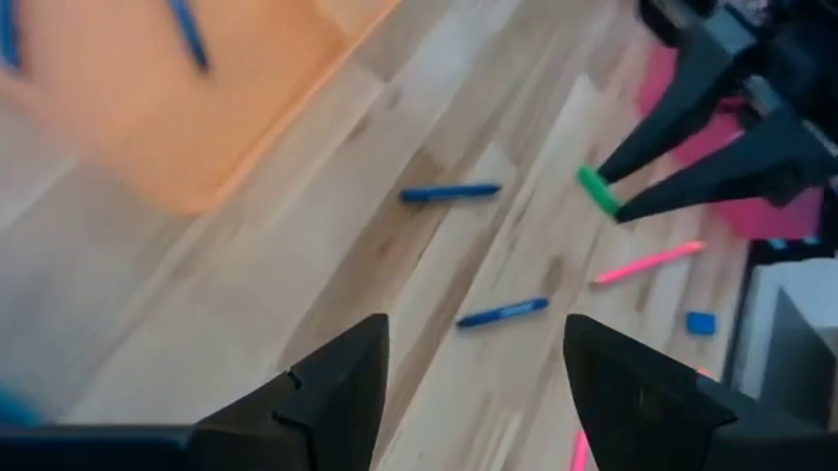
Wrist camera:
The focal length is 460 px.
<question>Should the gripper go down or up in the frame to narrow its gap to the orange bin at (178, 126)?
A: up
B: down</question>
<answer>A</answer>
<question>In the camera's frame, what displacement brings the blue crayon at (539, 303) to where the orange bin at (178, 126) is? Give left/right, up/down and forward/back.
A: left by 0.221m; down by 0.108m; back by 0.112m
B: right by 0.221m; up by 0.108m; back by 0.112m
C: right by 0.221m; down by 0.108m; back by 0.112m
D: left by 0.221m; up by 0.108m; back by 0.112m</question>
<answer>D</answer>
